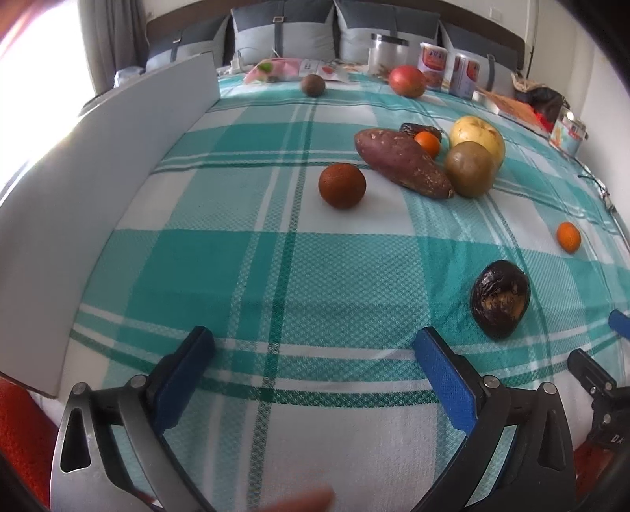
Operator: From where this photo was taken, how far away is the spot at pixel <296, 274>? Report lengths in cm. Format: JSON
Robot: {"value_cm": 13.2}
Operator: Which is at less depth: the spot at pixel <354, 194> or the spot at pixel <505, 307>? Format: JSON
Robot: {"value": "spot at pixel <505, 307>"}
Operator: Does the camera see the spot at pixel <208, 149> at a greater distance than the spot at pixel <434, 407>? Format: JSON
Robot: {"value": true}
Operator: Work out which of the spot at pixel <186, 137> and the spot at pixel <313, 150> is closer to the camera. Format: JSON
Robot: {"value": "spot at pixel <313, 150>"}
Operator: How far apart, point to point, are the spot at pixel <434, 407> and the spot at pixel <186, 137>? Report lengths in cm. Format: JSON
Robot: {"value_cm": 35.1}
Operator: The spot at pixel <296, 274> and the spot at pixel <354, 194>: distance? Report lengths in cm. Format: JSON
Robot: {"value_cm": 6.5}
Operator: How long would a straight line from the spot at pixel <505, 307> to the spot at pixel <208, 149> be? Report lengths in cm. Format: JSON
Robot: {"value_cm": 28.4}
